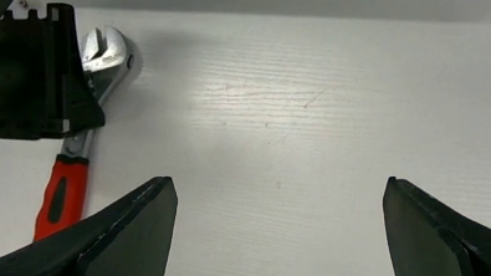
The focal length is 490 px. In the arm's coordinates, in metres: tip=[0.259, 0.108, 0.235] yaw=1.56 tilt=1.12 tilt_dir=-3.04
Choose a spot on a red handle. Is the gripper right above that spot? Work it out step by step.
Red handle: pixel (64, 197)
Spot straight below the gripper: (350, 223)
Error right in the picture ≈ -0.236 m
Error up in the picture ≈ 0.023 m
Picture right, in the arm's axes = (cos(yaw), sin(yaw)) = (cos(1.56), sin(1.56)) = (0.011, 1.000)
Picture up, in the arm's axes = (-sin(yaw), cos(yaw)) = (-1.000, 0.011)
Move = error right × picture right + error up × picture up = -0.236 × (0.011, 1.000) + 0.023 × (-1.000, 0.011) = (-0.026, -0.236) m
Target = tip + move = (0.259, 0.108) + (-0.026, -0.236) = (0.233, -0.128) m
Distance to move = √((-0.026)² + (-0.236)²) = 0.237 m
Lined up (within 0.02 m)? 0.237 ≥ 0.02, so no
